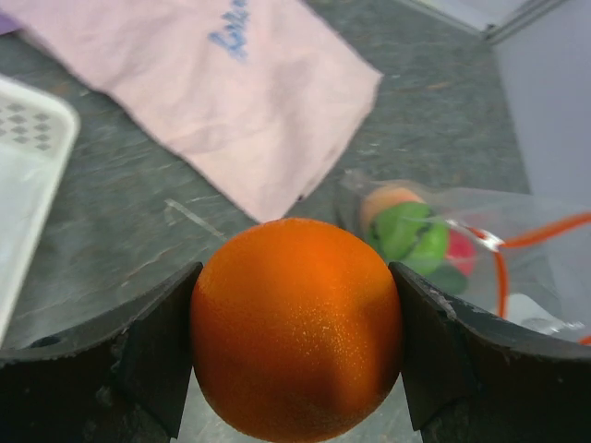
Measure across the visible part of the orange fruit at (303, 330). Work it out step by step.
Real size ≈ 6.4 cm
Edge pixels: (191, 330), (401, 330)
Apparent size = 401 − 191 = 210 px
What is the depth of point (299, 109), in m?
0.427
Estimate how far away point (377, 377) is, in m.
0.102
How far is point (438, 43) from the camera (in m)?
0.686
